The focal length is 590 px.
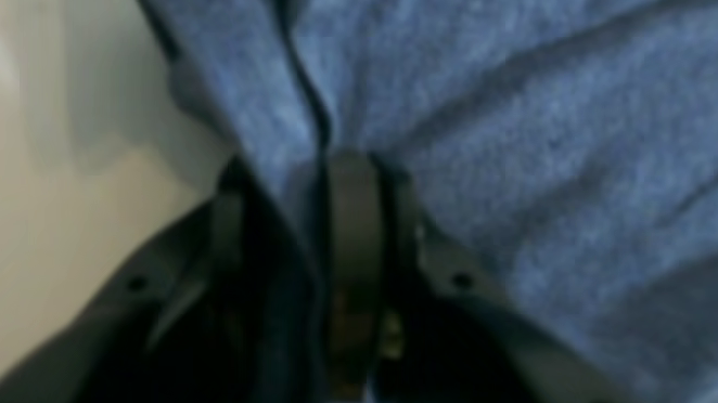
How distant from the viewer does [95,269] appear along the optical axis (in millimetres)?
123

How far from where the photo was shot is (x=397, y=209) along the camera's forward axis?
0.10 meters

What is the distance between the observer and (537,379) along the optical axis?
0.07m

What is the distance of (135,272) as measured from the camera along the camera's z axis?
0.282ft

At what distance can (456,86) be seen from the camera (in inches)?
5.48

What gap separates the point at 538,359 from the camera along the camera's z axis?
0.07 meters

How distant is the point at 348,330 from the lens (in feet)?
0.31

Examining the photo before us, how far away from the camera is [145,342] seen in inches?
2.98
